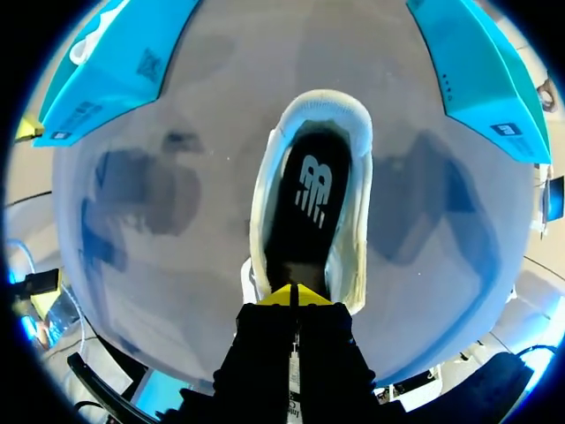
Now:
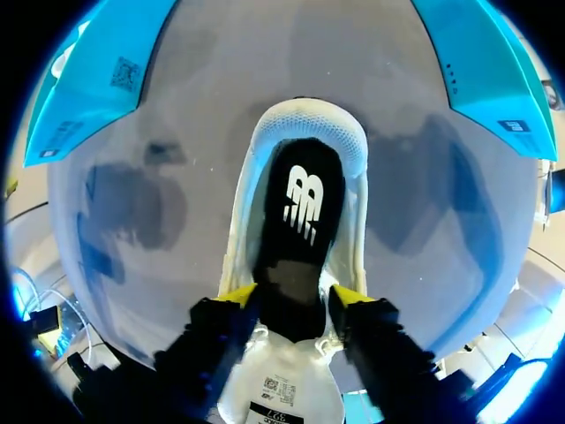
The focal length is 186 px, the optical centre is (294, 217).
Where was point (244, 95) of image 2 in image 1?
[261, 98]
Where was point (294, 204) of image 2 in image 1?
[305, 189]
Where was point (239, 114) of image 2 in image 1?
[257, 114]
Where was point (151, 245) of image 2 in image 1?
[160, 232]
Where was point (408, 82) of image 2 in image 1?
[407, 94]
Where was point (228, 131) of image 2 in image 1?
[245, 128]
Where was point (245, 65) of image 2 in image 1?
[264, 71]
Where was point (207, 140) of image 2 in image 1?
[226, 134]
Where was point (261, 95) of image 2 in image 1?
[277, 99]
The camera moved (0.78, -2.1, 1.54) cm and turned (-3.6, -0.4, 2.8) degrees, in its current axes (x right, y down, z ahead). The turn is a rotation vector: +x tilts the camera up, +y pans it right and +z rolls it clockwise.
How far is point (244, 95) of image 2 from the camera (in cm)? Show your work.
In image 1: (261, 98)
Lens distortion: too large to triangulate
Depth ~ 15.0 cm
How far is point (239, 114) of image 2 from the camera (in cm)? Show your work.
In image 1: (257, 114)
Lens distortion: too large to triangulate
Depth ~ 15.5 cm
